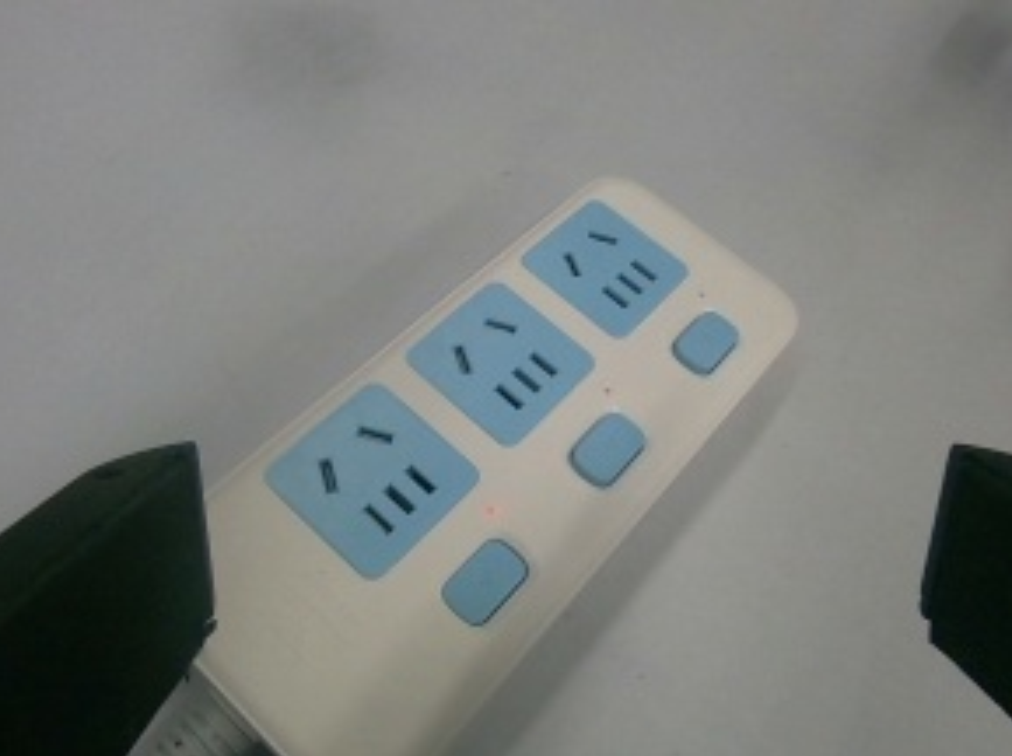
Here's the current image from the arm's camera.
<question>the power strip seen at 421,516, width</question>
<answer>Roughly 0.070 m</answer>
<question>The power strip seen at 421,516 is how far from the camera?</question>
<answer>Roughly 0.162 m</answer>
